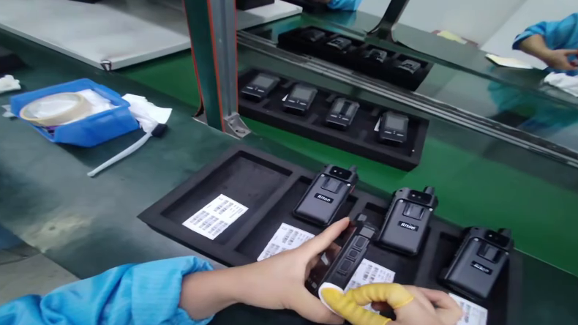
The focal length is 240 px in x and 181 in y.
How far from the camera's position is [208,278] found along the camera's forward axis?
202 millimetres

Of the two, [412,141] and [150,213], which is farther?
[412,141]

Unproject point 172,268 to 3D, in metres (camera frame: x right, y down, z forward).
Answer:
(-0.113, 0.134, 0.206)

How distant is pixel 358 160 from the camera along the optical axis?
0.475 meters

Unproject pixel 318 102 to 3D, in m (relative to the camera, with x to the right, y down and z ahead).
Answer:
(0.070, -0.182, 0.603)

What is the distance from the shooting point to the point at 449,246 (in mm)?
318

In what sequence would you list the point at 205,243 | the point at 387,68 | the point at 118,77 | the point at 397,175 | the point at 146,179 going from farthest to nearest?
1. the point at 387,68
2. the point at 118,77
3. the point at 397,175
4. the point at 146,179
5. the point at 205,243

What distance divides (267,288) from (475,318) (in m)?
0.290

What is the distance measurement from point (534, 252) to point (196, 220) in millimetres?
1025

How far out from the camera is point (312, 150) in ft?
1.545

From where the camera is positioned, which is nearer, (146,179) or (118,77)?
(146,179)

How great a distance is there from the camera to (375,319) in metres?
0.151

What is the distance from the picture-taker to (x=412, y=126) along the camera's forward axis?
570 mm

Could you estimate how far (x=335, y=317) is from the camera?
0.173 meters

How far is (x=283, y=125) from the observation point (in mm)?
509

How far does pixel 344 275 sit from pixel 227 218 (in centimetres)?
19.1

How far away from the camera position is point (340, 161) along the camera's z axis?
1.528 ft

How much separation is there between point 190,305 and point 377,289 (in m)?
0.168

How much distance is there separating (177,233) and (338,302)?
21.5 centimetres

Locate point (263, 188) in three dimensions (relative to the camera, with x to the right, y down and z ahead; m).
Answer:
(-0.041, 0.056, 0.368)

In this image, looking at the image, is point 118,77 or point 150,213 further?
point 118,77

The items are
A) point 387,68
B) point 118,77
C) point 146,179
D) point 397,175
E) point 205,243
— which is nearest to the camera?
point 205,243

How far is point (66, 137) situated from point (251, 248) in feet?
1.153
